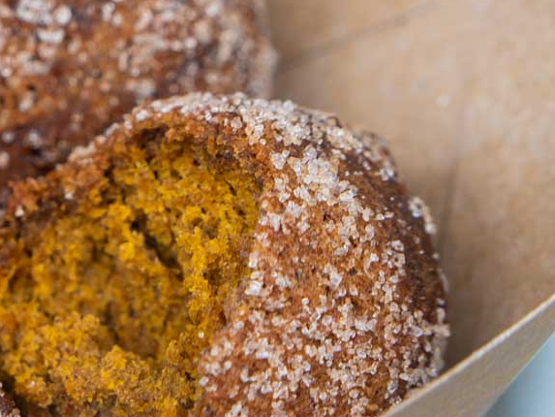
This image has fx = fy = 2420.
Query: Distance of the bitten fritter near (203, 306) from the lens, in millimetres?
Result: 213 mm.
